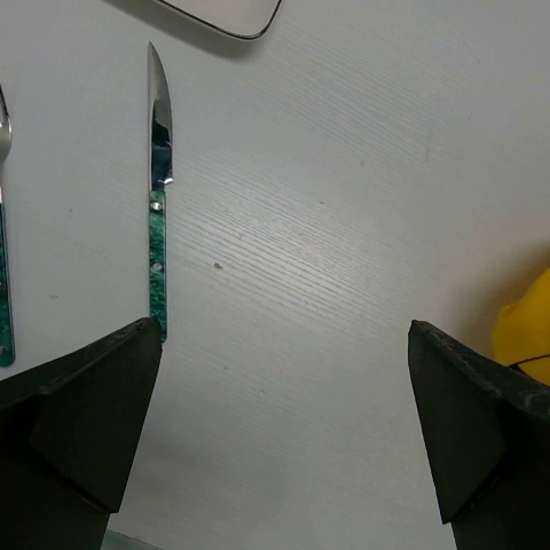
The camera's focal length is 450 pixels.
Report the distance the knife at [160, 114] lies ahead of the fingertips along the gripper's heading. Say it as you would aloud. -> twenty-four centimetres
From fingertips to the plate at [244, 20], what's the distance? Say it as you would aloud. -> thirty-three centimetres
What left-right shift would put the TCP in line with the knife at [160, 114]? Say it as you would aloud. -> left ten centimetres
